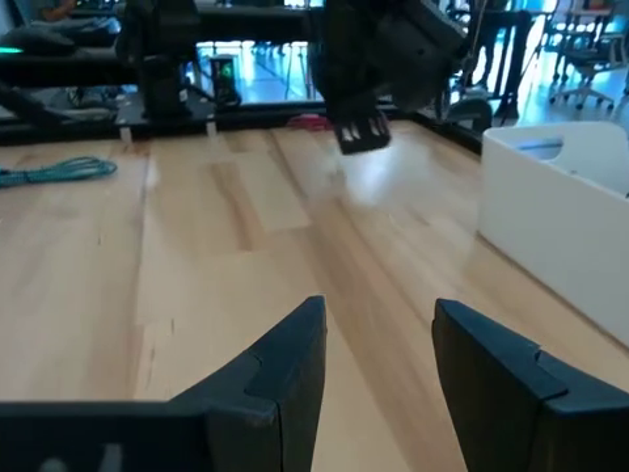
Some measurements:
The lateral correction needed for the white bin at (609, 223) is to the right.
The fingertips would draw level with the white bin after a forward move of 12.7 cm.
